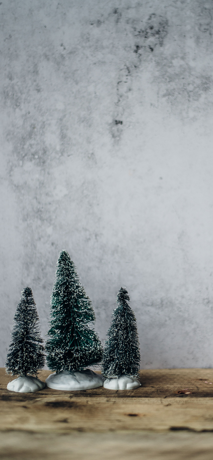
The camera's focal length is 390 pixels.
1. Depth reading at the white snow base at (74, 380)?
399mm.
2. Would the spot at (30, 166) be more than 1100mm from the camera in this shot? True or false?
False.
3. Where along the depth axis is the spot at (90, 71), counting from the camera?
518mm.
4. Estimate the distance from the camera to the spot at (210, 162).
497mm.
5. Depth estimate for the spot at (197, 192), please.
494mm.
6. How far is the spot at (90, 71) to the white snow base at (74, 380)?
384mm.
